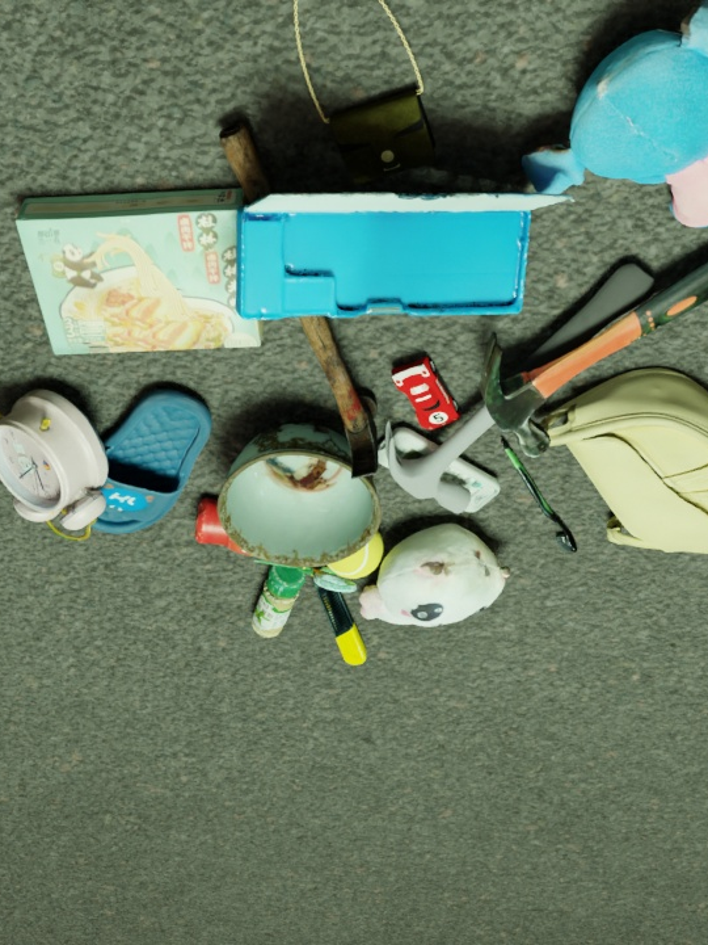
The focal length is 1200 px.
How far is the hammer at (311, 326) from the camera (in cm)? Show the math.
Edge pixels: (230, 116), (374, 471)
Physical size across the view ≈ 33.1 cm
Size in the image = √((374 − 230)² + (471 − 116)²) = 383 px
Distance = focal length × physical size / size in the image = 1200 × 33.1 / 383 = 103.7 cm
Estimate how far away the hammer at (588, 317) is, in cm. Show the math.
Edge pixels: (385, 470), (653, 279)
Physical size across the view ≈ 30.4 cm
Size in the image = √((653 − 385)² + (470 − 279)²) = 329 px
Distance = focal length × physical size / size in the image = 1200 × 30.4 / 329 = 110.9 cm
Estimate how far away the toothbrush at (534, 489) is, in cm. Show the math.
Edge pixels: (500, 439), (576, 551)
Physical size across the view ≈ 14.0 cm
Size in the image = √((576 − 500)² + (551 − 439)²) = 135 px
Distance = focal length × physical size / size in the image = 1200 × 14.0 / 135 = 124.4 cm
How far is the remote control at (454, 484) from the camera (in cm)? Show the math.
Edge pixels: (381, 442), (489, 503)
Physical size across the view ≈ 12.6 cm
Size in the image = √((489 − 381)² + (503 − 442)²) = 124 px
Distance = focal length × physical size / size in the image = 1200 × 12.6 / 124 = 121.9 cm
